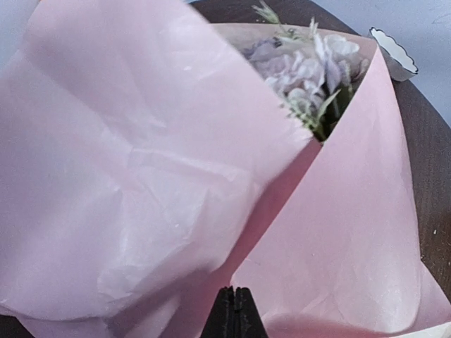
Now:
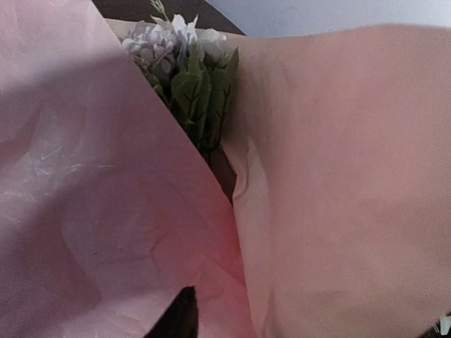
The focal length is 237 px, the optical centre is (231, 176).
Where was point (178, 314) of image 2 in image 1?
on the gripper
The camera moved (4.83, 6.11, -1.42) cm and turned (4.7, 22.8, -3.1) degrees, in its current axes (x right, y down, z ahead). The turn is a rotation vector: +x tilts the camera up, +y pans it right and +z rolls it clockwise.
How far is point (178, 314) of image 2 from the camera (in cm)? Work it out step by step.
Same point in image 1: it moves with the camera, so can't triangulate
Depth by eye ≈ 6.3 cm
